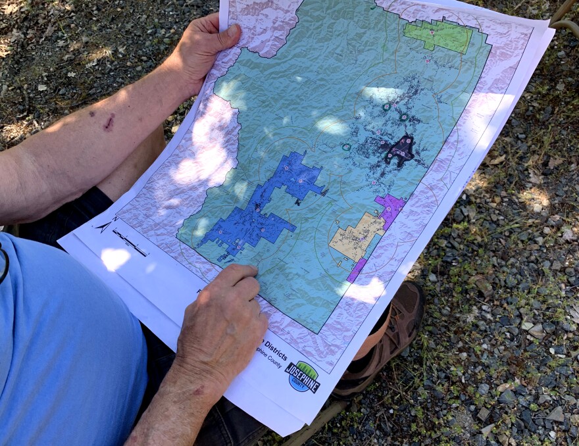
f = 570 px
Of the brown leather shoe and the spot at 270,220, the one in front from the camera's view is the spot at 270,220.
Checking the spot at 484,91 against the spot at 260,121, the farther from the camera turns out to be the spot at 260,121.
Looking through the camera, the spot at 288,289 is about 72.7cm away.
